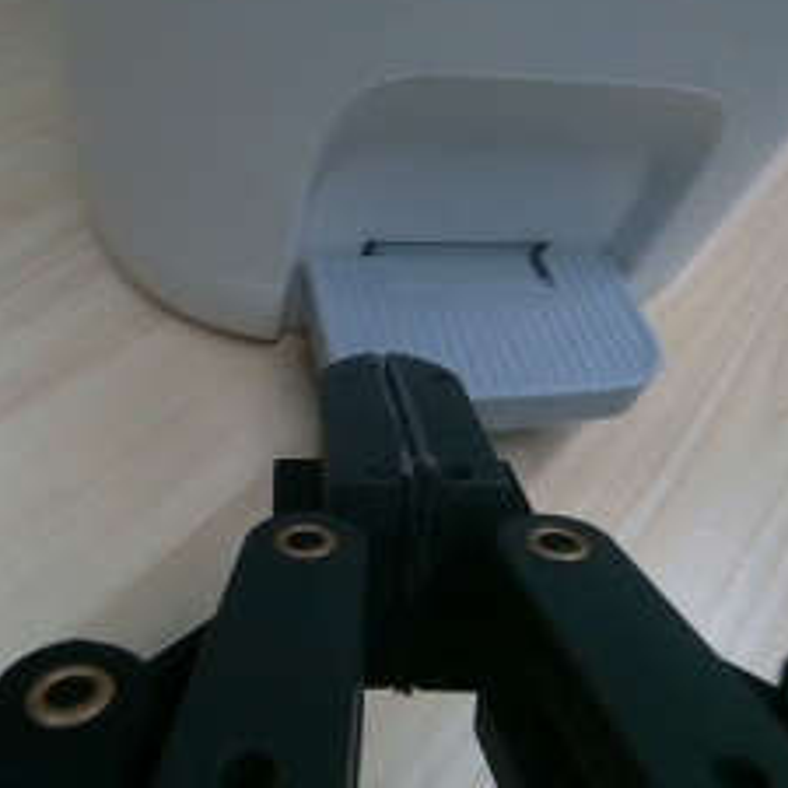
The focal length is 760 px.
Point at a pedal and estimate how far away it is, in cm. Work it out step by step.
Position in the image: (474, 323)
Edges: (313, 336), (653, 336)
Size in the image = 653 − 313 = 340 px
Real size ≈ 7.1 cm
Depth = focal length × real size ÷ size in the image = 760 × 7.1 ÷ 340 = 15.9 cm
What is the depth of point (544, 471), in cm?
16.7
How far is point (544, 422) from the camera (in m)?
0.149
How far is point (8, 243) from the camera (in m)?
0.187
